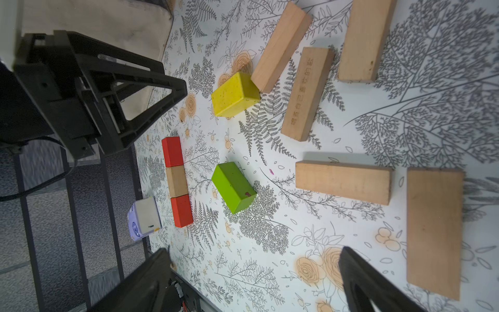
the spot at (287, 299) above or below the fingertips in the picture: below
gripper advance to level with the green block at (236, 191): 0.121 m
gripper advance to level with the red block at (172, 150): 0.275 m
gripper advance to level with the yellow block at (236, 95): 0.149 m
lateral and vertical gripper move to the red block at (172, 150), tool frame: left by 0.172 m, down by 0.066 m
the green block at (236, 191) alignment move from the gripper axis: left by 0.021 m, down by 0.050 m
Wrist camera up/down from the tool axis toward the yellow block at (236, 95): up
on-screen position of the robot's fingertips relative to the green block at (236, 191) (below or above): below
